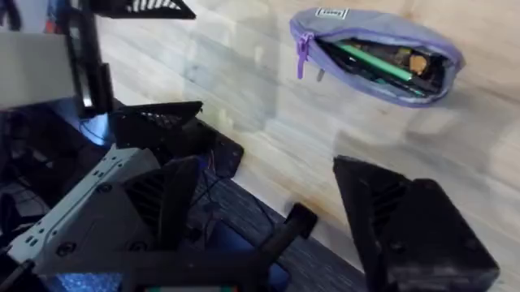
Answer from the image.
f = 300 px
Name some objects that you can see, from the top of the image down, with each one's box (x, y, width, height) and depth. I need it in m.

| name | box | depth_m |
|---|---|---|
| gray pencil case | [290, 8, 174, 99] | 0.355 |
| green pencil | [334, 42, 79, 40] | 0.362 |

